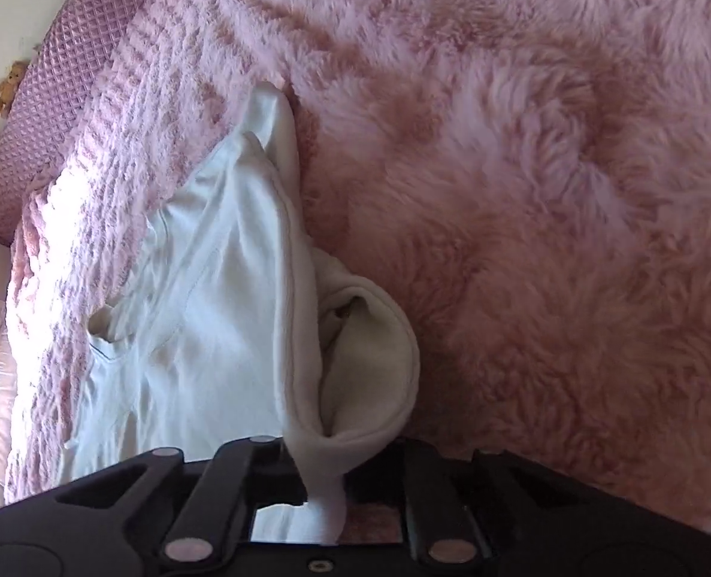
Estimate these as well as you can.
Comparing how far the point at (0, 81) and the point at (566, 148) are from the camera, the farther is the point at (0, 81).
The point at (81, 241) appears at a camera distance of 896 mm.
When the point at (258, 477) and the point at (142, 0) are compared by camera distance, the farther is the point at (142, 0).
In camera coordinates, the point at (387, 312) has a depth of 126 mm.
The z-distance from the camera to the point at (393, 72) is 202 mm.
